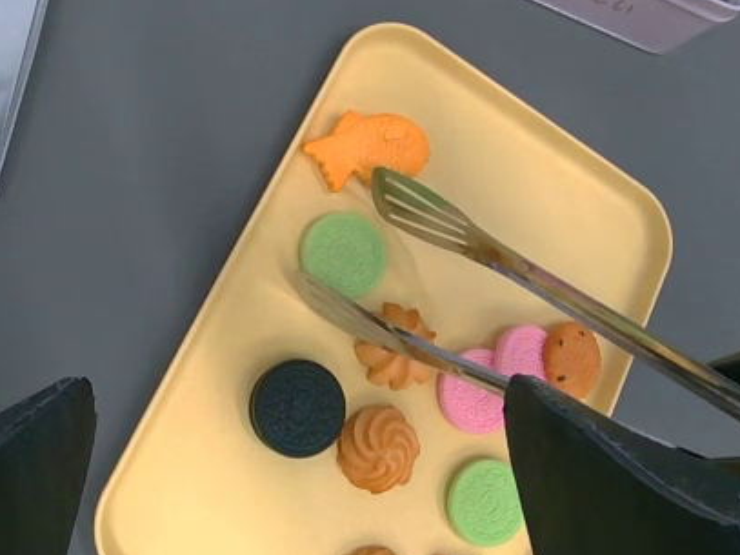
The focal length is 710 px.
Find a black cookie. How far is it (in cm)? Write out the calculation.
Pixel: (297, 397)
Edge pixels: (297, 361), (297, 457)
Apparent size = 457 - 361 = 96 px
Physical size ≈ 4.4 cm
Depth = focal length · physical size / apparent size = 710 · 4.4 / 96 = 32.5 cm
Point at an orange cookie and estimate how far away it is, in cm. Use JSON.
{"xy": [571, 361], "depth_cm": 37.2}
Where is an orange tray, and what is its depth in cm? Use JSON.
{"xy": [230, 534], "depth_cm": 32.9}
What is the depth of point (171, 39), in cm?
34.1
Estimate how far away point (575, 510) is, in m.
0.110
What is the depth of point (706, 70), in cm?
43.5
